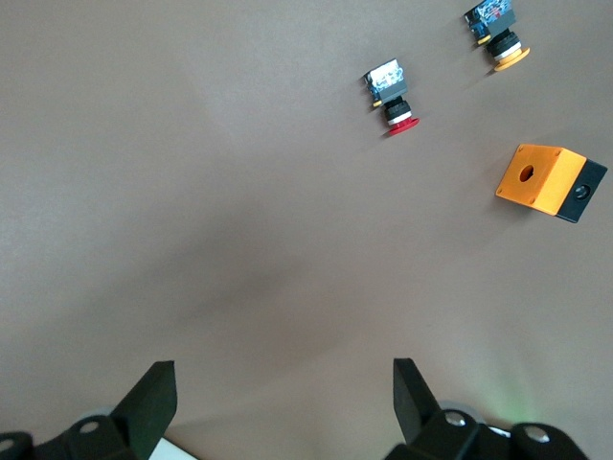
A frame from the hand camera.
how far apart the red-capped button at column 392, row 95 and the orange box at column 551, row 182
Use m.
Approx. 0.204 meters
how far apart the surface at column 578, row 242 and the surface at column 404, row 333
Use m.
Approx. 0.280 meters
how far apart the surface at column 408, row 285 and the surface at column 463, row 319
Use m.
Approx. 0.108 meters
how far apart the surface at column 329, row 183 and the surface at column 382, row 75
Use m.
Approx. 0.137 meters
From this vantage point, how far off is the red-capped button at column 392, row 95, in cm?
Approx. 41.1 centimeters
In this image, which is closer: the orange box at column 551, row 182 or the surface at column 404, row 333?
The orange box at column 551, row 182
